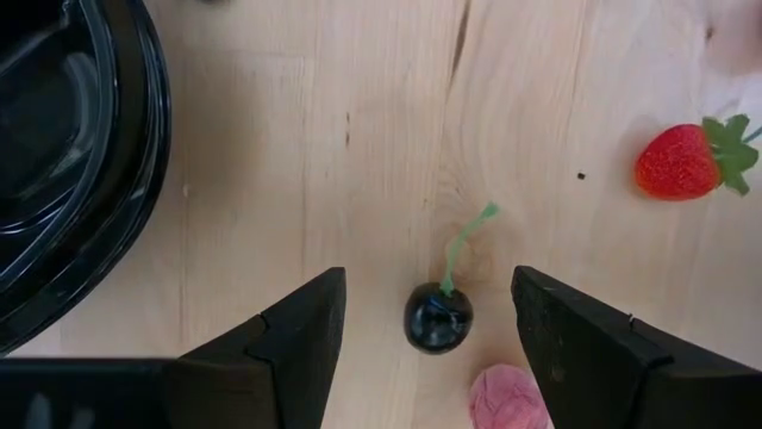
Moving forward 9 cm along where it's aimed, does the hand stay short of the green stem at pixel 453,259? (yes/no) No.
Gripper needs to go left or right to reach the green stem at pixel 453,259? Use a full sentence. Relative to the end effector, the green stem at pixel 453,259 falls on the right.
